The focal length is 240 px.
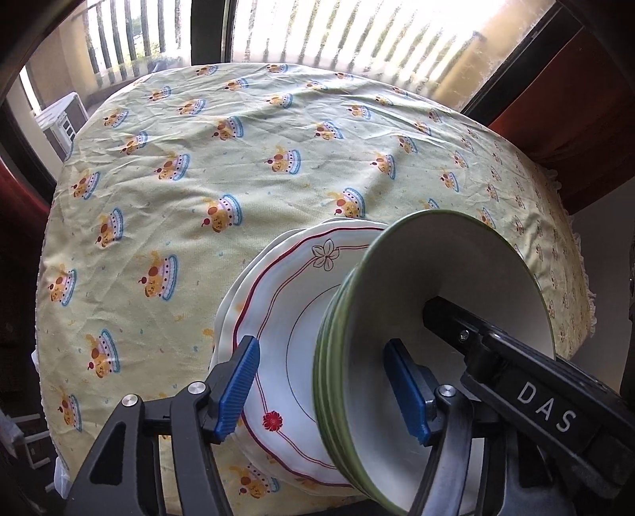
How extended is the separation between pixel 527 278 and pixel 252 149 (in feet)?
0.874

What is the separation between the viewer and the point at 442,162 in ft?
0.995

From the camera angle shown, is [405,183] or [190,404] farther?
[405,183]

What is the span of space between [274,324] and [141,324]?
4.53 inches

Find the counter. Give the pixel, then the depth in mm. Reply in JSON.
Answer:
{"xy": [238, 167], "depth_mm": 213}

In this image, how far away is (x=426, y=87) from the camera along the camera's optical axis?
494 mm

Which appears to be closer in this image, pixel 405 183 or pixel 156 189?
pixel 156 189

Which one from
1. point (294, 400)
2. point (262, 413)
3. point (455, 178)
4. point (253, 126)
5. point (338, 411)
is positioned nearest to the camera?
point (338, 411)

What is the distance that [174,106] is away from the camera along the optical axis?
0.216 meters

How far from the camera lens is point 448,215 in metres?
0.105

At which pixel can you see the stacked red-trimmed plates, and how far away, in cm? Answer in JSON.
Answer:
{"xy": [286, 302], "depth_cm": 14.5}

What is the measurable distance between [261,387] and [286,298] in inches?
2.13

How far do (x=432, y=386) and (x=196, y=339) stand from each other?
0.159 meters

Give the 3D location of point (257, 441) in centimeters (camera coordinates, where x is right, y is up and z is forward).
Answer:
(-3.4, -9.0, 10.8)

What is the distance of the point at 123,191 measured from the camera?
17.3cm

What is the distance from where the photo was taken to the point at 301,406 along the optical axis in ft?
0.468

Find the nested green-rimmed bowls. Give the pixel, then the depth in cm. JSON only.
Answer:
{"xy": [432, 349], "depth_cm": 12.7}

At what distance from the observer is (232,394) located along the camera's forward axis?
0.255 ft

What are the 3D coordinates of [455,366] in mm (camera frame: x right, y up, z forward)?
(81, -54, 123)

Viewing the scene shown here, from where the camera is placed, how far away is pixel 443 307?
4.43 inches
